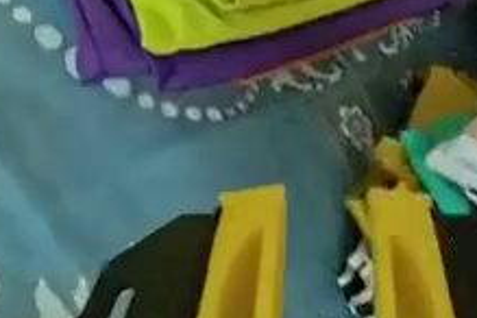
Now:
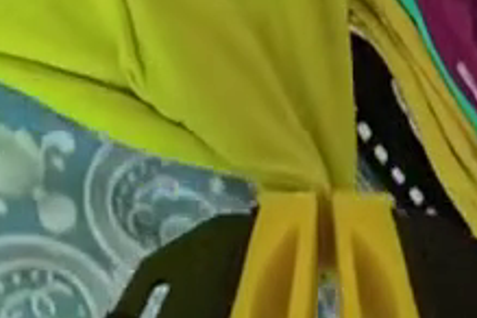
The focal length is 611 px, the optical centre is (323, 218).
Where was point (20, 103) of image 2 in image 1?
out of view
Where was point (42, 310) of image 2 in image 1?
out of view
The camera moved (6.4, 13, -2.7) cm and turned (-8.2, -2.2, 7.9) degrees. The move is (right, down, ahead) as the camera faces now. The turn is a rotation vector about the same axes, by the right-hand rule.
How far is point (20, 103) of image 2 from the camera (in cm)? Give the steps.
Match in image 1: out of view, so can't triangulate
Depth by eye ≈ 28.5 cm
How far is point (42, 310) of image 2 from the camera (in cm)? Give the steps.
Match in image 1: out of view, so can't triangulate
Depth by eye ≈ 26.3 cm
